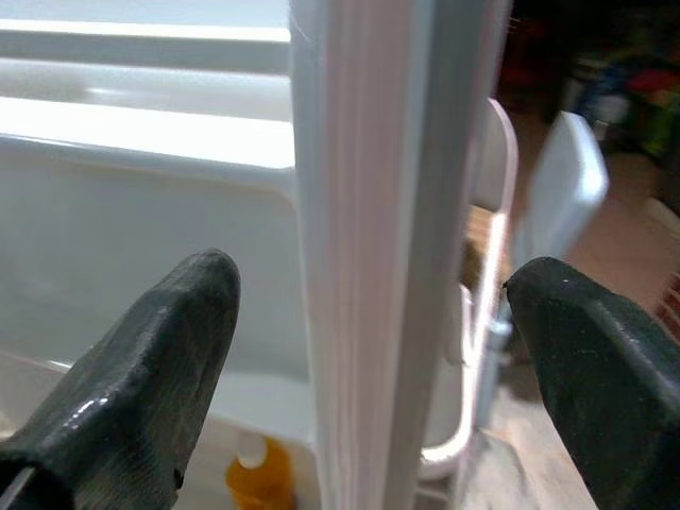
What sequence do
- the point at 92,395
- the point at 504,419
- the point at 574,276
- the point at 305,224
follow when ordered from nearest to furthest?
the point at 92,395, the point at 574,276, the point at 305,224, the point at 504,419

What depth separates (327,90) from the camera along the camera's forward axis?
5.06 inches

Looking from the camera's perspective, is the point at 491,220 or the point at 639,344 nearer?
the point at 639,344

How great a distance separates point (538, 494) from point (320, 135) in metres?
1.014

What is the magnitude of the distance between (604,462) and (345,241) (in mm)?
108

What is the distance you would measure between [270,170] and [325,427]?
15.8cm

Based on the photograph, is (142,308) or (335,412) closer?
(142,308)

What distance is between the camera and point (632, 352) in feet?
0.206

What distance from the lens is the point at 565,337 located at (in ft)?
0.256

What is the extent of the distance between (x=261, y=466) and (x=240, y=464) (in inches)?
0.86

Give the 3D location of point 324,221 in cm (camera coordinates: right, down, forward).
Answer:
(-0.5, -1.0, 15.8)

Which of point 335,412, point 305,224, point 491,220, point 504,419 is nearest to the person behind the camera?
point 305,224

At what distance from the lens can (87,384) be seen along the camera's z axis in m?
0.058

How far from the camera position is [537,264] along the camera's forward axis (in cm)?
10.0

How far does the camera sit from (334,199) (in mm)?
151

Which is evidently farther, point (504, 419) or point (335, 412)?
point (504, 419)

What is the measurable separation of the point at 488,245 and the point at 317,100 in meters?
0.616

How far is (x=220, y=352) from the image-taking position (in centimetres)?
9.0

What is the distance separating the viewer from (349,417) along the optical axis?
0.234 m

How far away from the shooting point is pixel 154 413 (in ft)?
0.201

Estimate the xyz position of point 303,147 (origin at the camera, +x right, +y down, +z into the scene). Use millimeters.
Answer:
(-12, -34, 143)

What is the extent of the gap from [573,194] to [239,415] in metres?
0.584

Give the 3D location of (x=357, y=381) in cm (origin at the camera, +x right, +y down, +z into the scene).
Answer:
(1.0, 6.6, 21.3)
